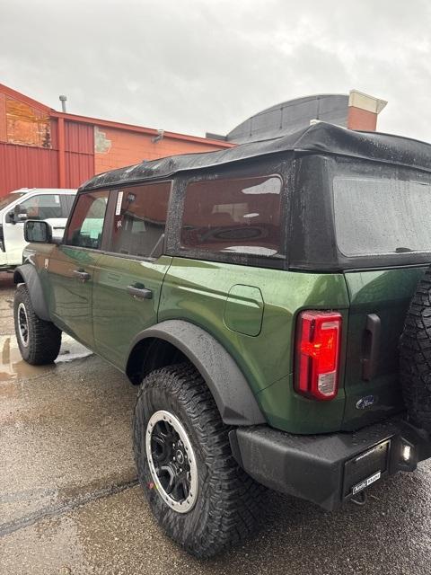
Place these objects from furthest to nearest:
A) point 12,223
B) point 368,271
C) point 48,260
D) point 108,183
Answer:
point 12,223
point 48,260
point 108,183
point 368,271

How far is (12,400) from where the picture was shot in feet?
12.1

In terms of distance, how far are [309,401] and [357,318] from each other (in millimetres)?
363

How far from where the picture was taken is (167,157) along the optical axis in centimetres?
265

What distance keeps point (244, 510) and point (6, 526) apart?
1.27m

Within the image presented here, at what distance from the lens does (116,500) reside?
2.40 metres

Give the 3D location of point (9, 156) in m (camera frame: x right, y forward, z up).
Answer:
(-5.75, 11.95, 3.64)

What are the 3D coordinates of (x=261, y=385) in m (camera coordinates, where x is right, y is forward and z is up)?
(0.19, 1.72, -0.39)

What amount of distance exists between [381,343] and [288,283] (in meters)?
0.45

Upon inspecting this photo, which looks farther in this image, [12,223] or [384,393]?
[12,223]

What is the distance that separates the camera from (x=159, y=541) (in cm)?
212

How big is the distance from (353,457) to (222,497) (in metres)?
0.58

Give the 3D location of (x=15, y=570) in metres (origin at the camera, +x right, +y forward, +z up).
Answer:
(-0.90, 1.93, -1.27)

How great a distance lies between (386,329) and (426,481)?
1506mm

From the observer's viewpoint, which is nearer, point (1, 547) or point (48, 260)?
point (1, 547)

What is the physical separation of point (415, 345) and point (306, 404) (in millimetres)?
461

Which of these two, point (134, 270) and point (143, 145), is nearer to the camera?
point (134, 270)

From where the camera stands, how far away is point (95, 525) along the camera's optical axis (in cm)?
221

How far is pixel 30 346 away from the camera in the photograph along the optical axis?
4301 millimetres

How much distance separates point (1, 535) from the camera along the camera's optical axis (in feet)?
7.00

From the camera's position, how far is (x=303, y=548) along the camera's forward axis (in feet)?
6.84

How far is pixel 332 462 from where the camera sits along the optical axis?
5.09 feet

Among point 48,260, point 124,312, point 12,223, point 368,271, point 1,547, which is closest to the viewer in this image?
point 368,271
